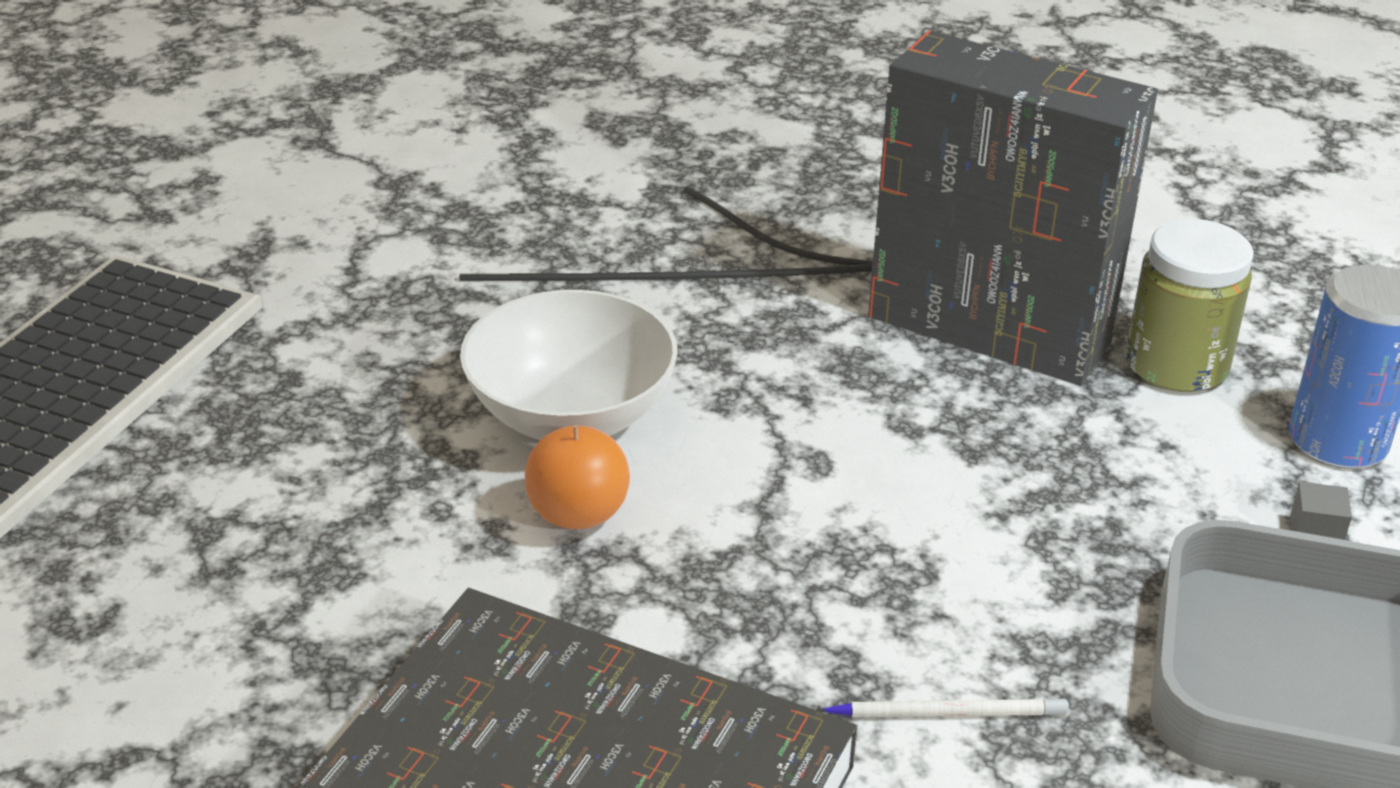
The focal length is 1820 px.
farther from viewpoint the point at 1059,709 vs the box at pixel 1007,202: the box at pixel 1007,202
depth at the can at pixel 1352,371: 115.0 cm
farther item, the point at 816,286 vs the point at 1332,758: the point at 816,286
proximity winner the point at 250,501 vs the book at pixel 573,716: the book at pixel 573,716
